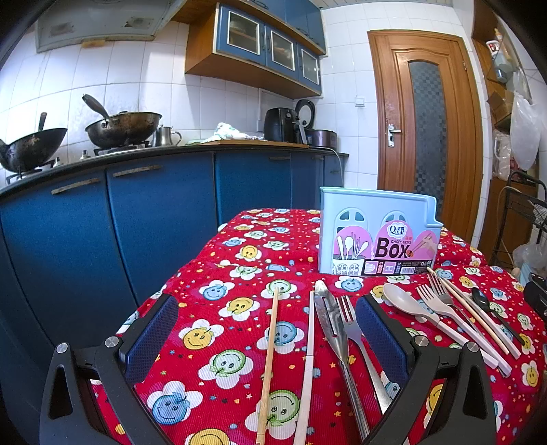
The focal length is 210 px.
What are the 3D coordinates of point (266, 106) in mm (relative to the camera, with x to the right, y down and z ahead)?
(-17, -1007, 1451)

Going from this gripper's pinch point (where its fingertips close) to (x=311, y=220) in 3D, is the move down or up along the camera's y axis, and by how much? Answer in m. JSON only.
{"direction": "up", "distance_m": 0.068}

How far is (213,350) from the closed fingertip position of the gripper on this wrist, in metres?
0.081

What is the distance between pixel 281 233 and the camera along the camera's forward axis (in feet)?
1.340

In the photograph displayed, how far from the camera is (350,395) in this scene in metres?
0.106

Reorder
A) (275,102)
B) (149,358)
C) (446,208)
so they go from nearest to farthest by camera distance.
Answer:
(149,358) → (446,208) → (275,102)

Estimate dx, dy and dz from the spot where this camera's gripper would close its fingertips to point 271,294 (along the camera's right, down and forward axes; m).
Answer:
(0.003, 0.033, 0.101)

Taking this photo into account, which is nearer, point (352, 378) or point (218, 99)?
point (352, 378)

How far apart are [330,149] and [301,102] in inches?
19.56

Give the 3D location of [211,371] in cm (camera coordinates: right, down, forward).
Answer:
(-4.4, 10.5, 13.3)

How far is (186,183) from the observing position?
25.32 inches

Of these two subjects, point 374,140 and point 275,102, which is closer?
point 374,140

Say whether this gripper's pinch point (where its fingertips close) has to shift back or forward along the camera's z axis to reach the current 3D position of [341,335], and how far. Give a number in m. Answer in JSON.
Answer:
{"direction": "forward", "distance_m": 0.029}

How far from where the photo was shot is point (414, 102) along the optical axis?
1.036m

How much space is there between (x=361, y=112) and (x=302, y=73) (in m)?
0.547

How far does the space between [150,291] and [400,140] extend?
5.684ft

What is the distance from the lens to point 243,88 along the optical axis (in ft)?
4.091

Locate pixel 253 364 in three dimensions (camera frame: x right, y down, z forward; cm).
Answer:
(-1.2, 10.1, 14.2)

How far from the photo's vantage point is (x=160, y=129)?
85.9 centimetres

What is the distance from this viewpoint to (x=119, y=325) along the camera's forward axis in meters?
0.532

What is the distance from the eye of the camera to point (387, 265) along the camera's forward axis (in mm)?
251

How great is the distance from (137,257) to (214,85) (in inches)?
45.44

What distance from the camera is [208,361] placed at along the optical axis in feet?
0.466

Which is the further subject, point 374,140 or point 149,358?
point 374,140

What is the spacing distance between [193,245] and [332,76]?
5.691 ft

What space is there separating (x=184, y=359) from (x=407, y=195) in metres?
0.298

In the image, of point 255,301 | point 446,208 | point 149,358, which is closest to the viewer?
point 149,358
